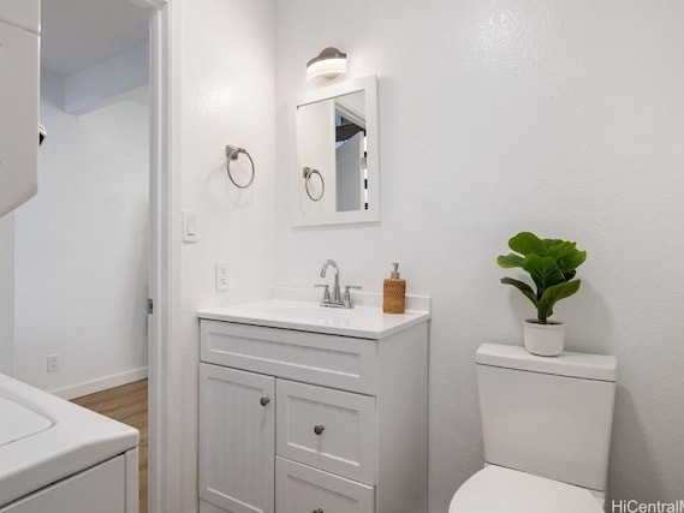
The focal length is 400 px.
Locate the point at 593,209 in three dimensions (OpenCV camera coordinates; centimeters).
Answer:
(85, -16, 140)

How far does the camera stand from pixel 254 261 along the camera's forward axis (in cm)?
191

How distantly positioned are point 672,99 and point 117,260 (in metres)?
3.54

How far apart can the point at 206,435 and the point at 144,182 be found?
2611 millimetres

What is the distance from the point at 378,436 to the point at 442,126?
3.91 ft

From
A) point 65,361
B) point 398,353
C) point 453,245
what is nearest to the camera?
point 398,353

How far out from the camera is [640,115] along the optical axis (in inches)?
52.9

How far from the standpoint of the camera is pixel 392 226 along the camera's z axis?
1744 mm

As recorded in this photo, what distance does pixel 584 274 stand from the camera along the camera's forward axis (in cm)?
141

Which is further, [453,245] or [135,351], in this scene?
[135,351]

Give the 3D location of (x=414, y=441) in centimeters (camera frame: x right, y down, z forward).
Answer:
(26, 68, 149)

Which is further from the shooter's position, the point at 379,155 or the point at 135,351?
the point at 135,351

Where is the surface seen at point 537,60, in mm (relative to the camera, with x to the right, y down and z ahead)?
(711, -713, 1491)

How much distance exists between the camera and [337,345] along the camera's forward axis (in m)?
1.28

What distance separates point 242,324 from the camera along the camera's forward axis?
4.85 feet

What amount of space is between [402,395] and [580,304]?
27.1 inches

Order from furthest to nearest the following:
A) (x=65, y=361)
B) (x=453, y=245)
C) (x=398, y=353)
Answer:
(x=65, y=361) → (x=453, y=245) → (x=398, y=353)

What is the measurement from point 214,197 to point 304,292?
2.00ft

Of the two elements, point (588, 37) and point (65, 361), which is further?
point (65, 361)

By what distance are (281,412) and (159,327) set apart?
0.56m

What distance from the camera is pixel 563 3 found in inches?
57.2

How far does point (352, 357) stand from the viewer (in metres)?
1.25

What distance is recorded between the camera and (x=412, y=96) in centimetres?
171
